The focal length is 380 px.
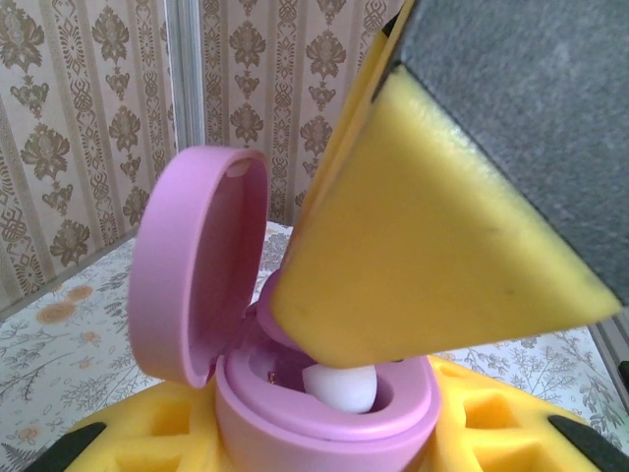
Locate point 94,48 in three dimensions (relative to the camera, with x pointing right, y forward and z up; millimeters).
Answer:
(-310, 526, 261)

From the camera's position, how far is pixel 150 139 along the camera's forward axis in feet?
2.211

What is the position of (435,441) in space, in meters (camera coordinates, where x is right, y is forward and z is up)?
(0.020, 0.065, -0.035)

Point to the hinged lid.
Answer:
[192, 285]

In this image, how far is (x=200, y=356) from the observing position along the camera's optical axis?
7.0 cm

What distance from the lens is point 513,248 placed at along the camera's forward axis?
0.038 metres

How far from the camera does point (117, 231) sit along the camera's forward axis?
0.648 metres

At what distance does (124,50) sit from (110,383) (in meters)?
0.477

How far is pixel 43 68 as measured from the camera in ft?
1.529

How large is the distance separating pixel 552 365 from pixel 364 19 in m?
0.550

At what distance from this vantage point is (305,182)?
736mm

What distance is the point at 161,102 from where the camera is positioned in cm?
67.7

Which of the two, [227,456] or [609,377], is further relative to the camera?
[609,377]

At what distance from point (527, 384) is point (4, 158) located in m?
0.664

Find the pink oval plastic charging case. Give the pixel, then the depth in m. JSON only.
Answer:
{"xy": [324, 423], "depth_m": 0.059}

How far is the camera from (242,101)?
27.66 inches

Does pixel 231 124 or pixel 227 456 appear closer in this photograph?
pixel 227 456

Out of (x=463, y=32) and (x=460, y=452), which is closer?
(x=463, y=32)

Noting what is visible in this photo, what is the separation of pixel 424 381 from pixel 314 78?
64.3 cm
